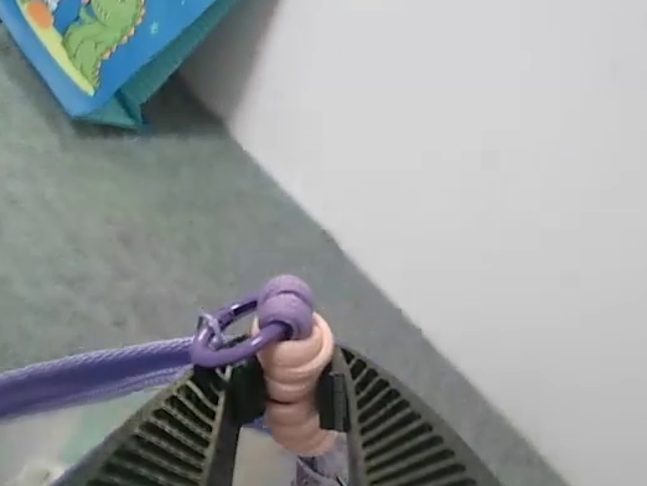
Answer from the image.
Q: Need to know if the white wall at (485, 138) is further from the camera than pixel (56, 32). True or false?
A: false
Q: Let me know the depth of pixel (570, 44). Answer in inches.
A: 14.9 inches
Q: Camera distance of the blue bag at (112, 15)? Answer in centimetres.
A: 51.8 centimetres
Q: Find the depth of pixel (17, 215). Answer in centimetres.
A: 42.9 centimetres
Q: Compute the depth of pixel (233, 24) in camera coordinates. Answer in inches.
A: 22.4 inches
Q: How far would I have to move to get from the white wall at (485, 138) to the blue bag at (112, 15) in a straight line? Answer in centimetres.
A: 35.3 centimetres
